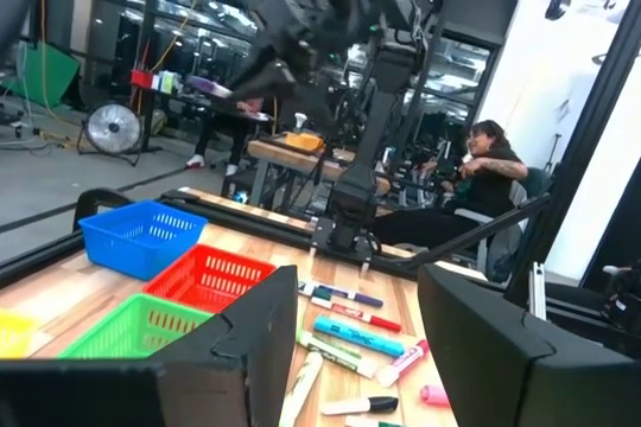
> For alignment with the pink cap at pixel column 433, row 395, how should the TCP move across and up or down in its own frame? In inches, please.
To line the gripper up with the pink cap at pixel column 433, row 395 in its own frame, it should move 4.4 in to the right and 11.1 in down.
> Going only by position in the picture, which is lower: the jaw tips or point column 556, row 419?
Point column 556, row 419 is lower in the picture.
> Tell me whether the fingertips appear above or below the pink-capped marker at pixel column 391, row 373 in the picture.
The fingertips appear above the pink-capped marker at pixel column 391, row 373 in the picture.
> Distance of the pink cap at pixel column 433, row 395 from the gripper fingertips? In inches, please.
Around 15.3 in, I'd say.
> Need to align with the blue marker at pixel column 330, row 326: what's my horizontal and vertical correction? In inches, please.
Adjust 0.2 in to the left and 9.9 in down.
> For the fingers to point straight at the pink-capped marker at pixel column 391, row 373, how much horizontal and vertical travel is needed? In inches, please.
2.5 in to the right and 10.6 in down should do it.
